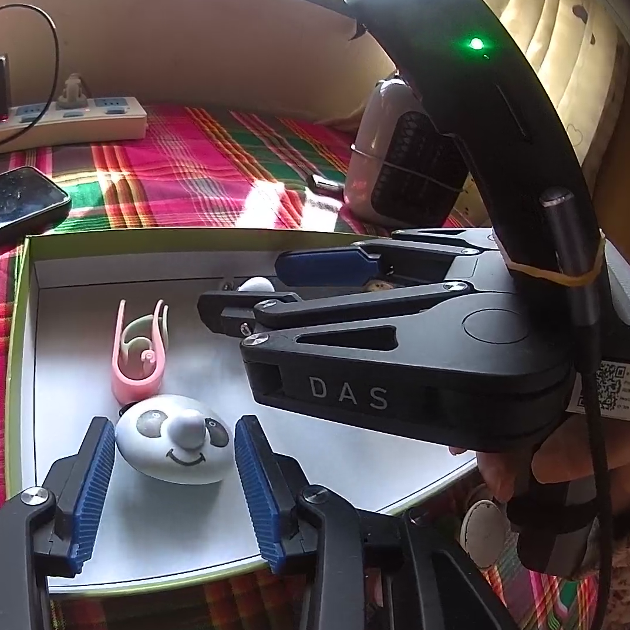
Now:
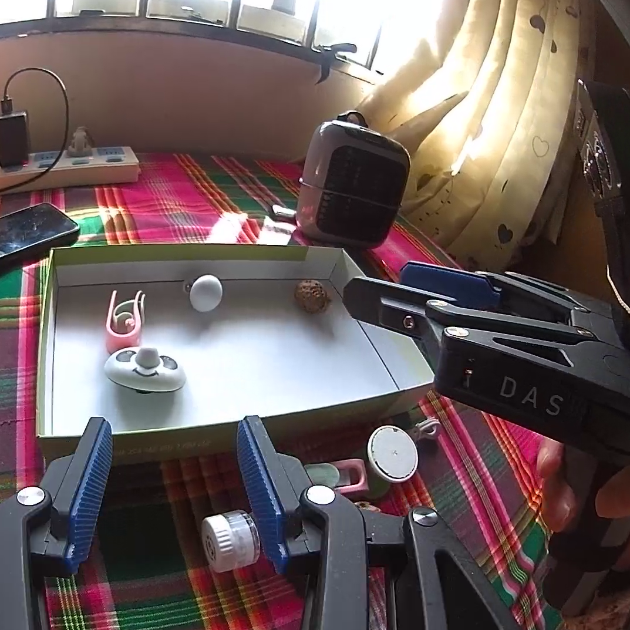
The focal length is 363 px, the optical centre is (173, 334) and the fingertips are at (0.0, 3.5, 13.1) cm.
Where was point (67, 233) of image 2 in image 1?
[54, 207]
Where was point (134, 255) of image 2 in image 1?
[149, 243]
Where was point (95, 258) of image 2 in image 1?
[90, 248]
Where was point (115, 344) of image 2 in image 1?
[127, 394]
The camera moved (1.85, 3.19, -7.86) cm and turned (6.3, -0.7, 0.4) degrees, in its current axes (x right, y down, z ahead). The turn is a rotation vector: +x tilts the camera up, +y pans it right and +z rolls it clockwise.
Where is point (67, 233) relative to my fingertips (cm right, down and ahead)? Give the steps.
Match in image 1: (54, 207)
Lens distortion: too large to triangulate
Estimated depth ~ 29.9 cm
Right of the camera ~ -9.2 cm
Down from the camera ~ -8.8 cm
Offset = (right, down, depth) - fingertips = (-9.2, -8.8, 29.9) - (0.0, 3.5, 13.1) = (-9.2, -12.3, 16.8) cm
Between the fingers? no
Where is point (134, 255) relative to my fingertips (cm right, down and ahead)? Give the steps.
Match in image 1: (149, 243)
Lens distortion: small
Without the rotation = (149, 243) rotated by (-6.3, 0.7, -0.4) degrees = (153, 285)
Parallax in y = 285 - 255 = 30 px
Pixels from centre = 285 - 334 = -49 px
Depth = (focal length * move down - pixels from centre * move ahead) / parallax = (363 * 3.19 - (-49) * (-7.86)) / 30 = (1157.97 - 385.14) / 30 = 772.83 / 30 = 25.8 cm
Right of the camera = (x - centre x) * depth / focal length = (134 - 173) * 25.8 / 363 = -2.8 cm
Down from the camera = (y - centre y) * depth / focal length = (255 - 334) * 25.8 / 363 = -5.6 cm
Offset = (right, down, depth) - fingertips = (-2.8, -5.6, 25.8) - (0.0, 3.5, 13.1) = (-2.8, -9.1, 12.7) cm
Between the fingers? no
